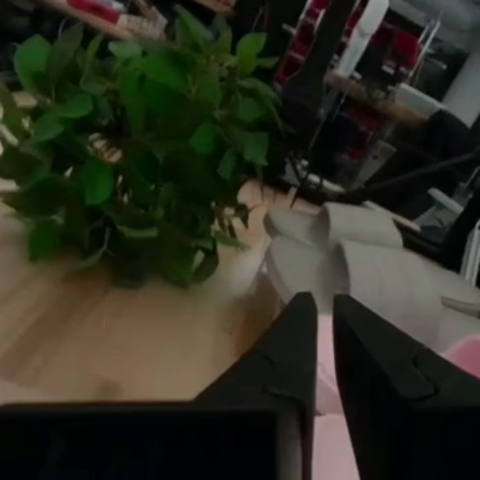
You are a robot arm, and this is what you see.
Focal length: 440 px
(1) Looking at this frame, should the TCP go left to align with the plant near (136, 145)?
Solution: Yep.
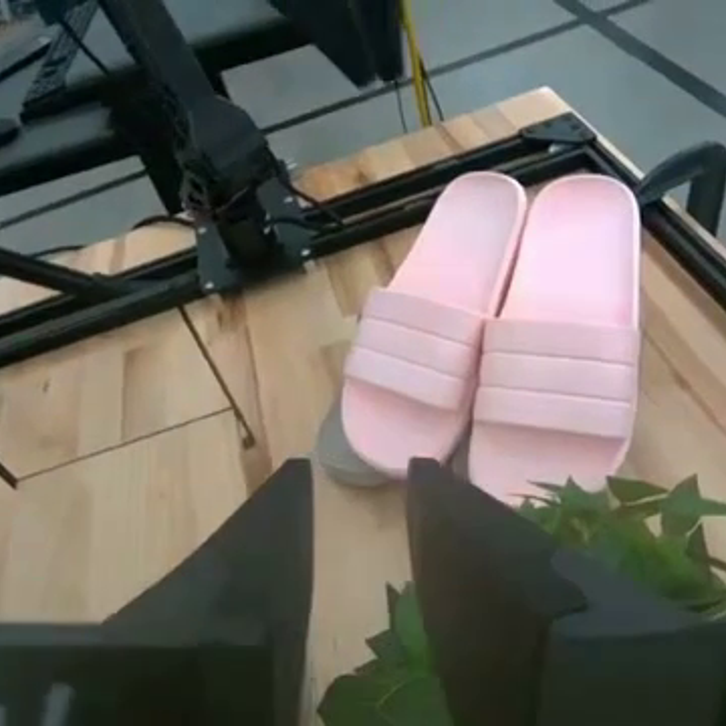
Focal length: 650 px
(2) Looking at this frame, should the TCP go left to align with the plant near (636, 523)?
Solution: Nope.
